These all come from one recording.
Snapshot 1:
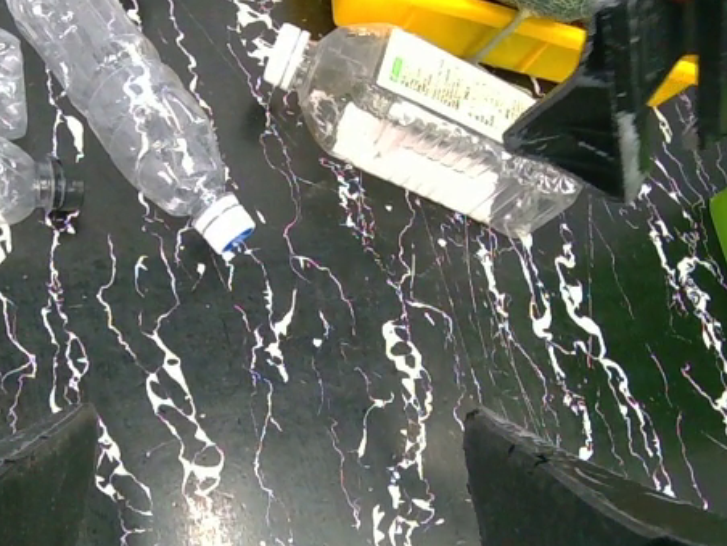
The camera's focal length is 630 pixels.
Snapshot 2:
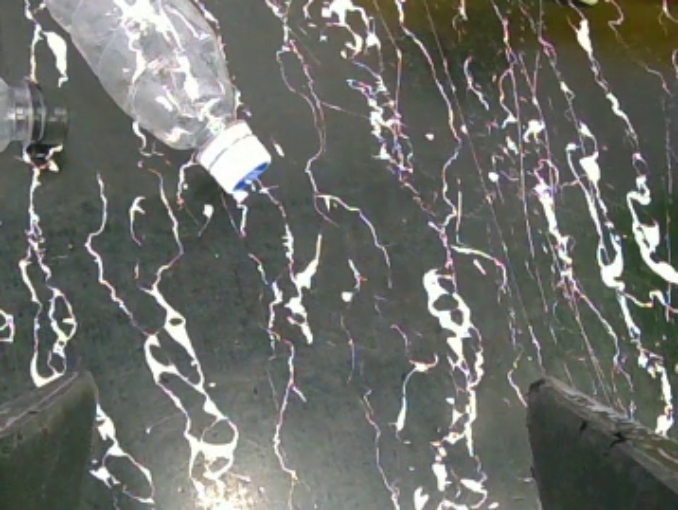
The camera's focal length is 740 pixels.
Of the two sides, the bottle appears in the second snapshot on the left.
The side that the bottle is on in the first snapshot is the left.
